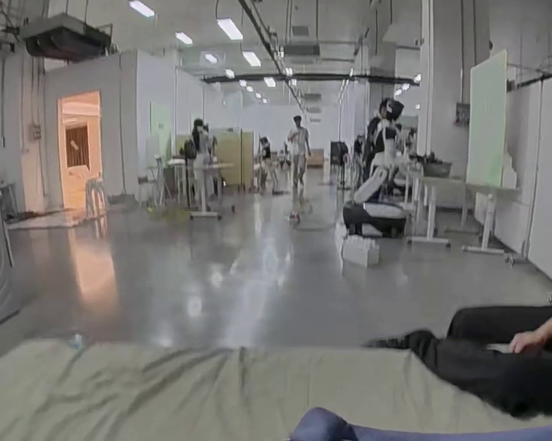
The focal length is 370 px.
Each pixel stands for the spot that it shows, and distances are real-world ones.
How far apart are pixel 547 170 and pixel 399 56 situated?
192.11 inches

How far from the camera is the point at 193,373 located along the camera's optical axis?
809mm

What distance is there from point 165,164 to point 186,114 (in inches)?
50.98

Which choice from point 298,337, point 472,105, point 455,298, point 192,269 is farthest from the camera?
point 472,105

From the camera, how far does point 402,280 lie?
2.729 m

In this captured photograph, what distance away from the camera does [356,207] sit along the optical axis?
4100 mm

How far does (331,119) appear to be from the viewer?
7109 millimetres

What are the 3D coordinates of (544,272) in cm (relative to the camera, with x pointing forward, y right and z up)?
(265.9, 234.5, -38.0)

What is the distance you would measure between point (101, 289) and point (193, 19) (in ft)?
20.129

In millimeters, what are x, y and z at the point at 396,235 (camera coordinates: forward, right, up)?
(4033, 1356, -144)

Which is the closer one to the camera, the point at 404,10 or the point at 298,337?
the point at 298,337

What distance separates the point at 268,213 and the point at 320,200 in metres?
1.012

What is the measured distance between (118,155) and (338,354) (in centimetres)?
675.8

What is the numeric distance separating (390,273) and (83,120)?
654.7 centimetres

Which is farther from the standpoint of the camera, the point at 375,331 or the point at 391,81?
the point at 391,81

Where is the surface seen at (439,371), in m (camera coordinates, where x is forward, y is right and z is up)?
(0.746, 0.376, -0.343)

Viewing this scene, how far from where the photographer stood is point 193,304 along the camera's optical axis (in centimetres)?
243.4

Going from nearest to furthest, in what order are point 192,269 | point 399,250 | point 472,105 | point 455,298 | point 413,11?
1. point 455,298
2. point 192,269
3. point 399,250
4. point 472,105
5. point 413,11

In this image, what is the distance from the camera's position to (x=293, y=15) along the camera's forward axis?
706.1 centimetres

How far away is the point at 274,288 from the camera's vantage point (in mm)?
2683

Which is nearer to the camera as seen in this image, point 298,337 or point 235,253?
point 298,337

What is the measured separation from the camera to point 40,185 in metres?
6.516

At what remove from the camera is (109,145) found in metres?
6.630
